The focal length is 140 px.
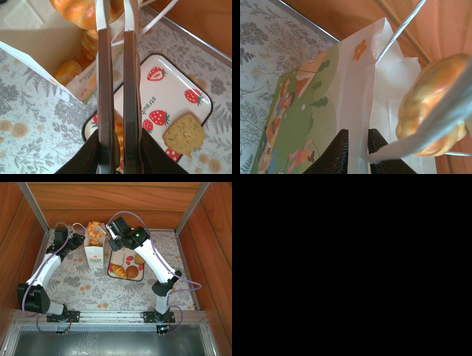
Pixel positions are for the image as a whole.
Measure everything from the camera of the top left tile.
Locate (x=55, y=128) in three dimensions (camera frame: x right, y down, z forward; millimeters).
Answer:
(-168, 112, 389)

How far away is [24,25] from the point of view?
18.8 centimetres

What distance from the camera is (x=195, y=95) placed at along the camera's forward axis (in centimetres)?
45.2

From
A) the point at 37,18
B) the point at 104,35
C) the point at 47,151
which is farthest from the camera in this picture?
the point at 47,151

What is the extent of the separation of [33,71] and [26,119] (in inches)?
5.47

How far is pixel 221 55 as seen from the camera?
503 mm

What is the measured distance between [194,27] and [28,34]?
1.692ft

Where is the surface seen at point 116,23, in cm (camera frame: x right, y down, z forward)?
(0.0, -9.2, 19.9)

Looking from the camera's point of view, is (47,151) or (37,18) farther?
(47,151)

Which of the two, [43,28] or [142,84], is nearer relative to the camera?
[43,28]

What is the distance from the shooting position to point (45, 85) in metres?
0.409

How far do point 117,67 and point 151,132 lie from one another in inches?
8.73

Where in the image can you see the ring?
[81, 12]

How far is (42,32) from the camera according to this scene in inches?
8.72

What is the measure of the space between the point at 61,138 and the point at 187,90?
1.339 feet

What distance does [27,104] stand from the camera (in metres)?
0.393

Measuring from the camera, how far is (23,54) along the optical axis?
15.3 centimetres

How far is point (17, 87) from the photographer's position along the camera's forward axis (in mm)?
399
